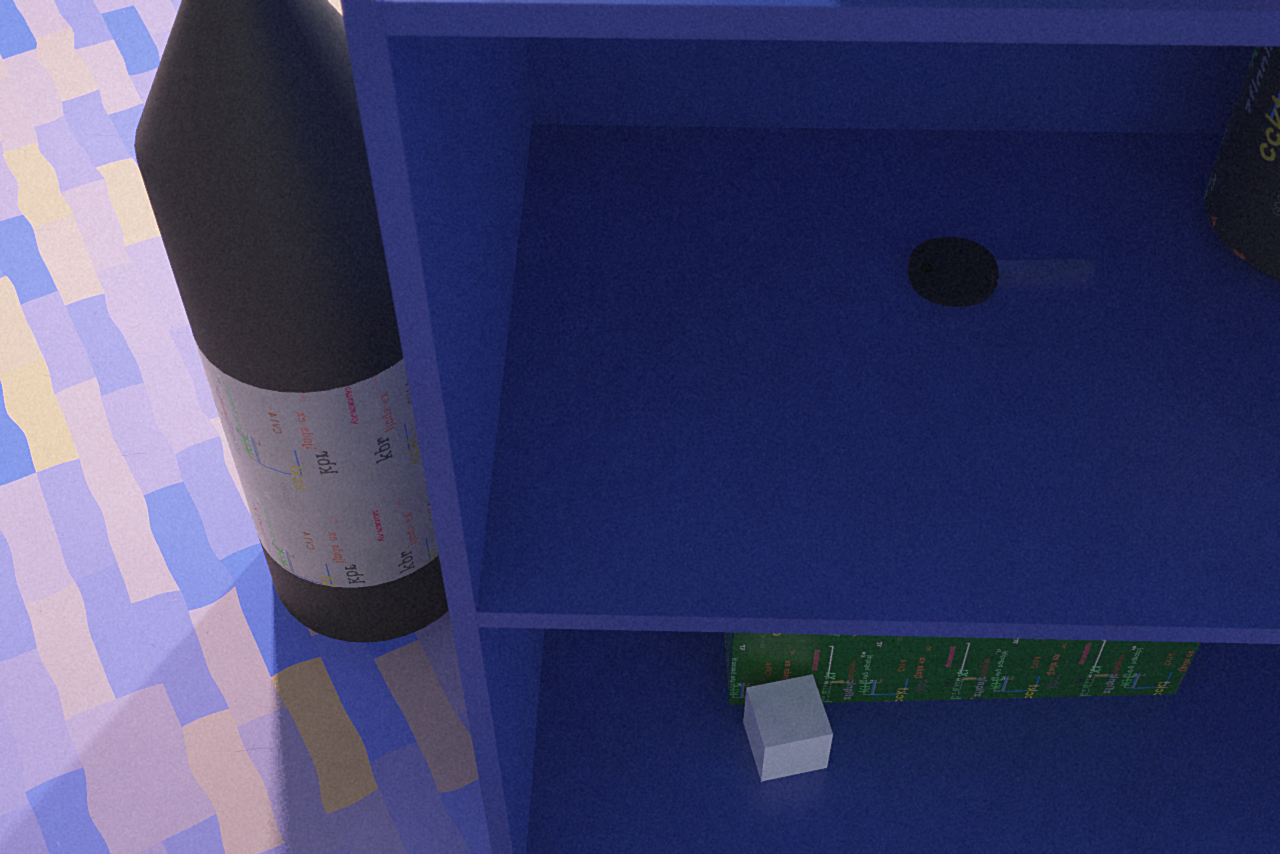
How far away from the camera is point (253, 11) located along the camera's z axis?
0.446m

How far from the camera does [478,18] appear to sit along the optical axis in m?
0.275

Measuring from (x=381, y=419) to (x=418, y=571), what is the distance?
95 millimetres

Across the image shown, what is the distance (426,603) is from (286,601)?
0.059m

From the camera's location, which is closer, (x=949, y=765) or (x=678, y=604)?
(x=678, y=604)

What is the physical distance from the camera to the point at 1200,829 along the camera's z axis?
0.583m

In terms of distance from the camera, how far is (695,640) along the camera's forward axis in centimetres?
63.7

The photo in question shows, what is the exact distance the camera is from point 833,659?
59.3 cm

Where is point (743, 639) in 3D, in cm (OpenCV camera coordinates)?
(3.8, 7.8, 58.1)

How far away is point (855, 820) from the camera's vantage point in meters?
0.586

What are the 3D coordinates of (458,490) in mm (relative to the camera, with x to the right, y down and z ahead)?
(-44, 15, 381)

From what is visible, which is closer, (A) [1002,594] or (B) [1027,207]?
(A) [1002,594]

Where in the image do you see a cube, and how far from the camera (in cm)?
(787, 727), 58.2 cm

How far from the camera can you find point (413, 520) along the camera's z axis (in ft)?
1.962

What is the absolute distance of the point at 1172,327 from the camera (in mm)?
485

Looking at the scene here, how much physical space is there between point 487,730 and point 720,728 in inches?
6.53

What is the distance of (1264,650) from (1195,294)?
0.675ft

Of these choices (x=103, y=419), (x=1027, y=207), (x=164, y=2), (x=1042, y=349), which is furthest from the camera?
(x=164, y=2)
